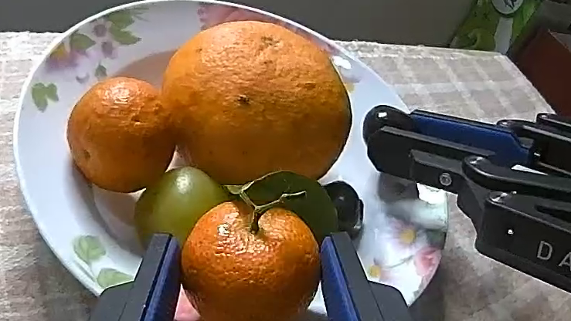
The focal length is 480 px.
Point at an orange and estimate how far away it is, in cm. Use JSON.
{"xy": [253, 96], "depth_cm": 15.8}
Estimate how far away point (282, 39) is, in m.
0.18
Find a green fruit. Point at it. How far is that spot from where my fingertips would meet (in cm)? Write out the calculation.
Where the fingertips would meet: at (250, 247), depth ~ 13.1 cm
Green fruit: at (181, 197), depth ~ 15.1 cm
Forward = object depth - fingertip depth = 15.1 - 13.1 = 2.0 cm
Right of the fingertips ~ -2.2 cm
Down from the fingertips ~ -1.1 cm
Distance = sqrt(forward**2 + right**2 + down**2) = sqrt(2.0**2 + (-2.2)**2 + (-1.1)**2) = 3.2 cm
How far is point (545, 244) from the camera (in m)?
0.11
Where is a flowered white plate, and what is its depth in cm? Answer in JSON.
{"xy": [82, 222], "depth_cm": 14.4}
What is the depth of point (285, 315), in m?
0.12
